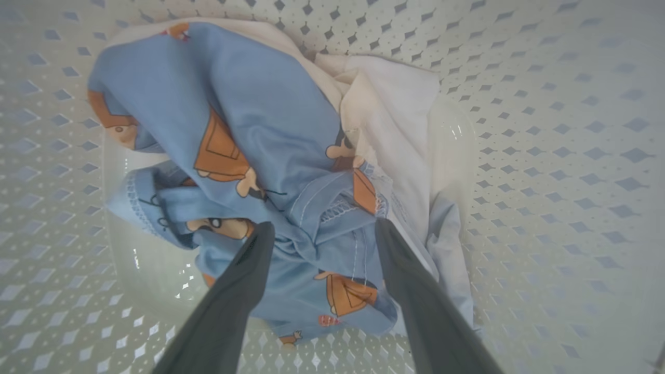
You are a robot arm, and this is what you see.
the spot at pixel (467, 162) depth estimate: 185 mm
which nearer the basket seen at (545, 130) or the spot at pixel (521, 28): the spot at pixel (521, 28)
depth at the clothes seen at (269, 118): 120 mm
